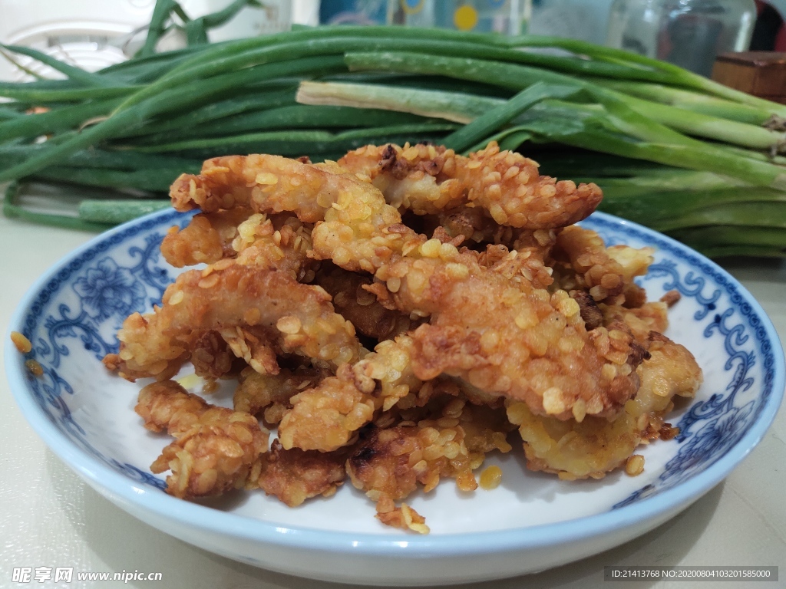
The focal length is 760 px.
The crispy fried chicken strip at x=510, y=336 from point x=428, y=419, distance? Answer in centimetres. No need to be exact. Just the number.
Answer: 4
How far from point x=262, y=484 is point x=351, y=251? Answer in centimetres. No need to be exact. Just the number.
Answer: 6
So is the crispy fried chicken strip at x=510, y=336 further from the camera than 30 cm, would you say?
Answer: No
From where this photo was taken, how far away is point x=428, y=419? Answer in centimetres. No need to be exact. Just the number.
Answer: 19
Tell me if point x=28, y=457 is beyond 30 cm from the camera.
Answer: No
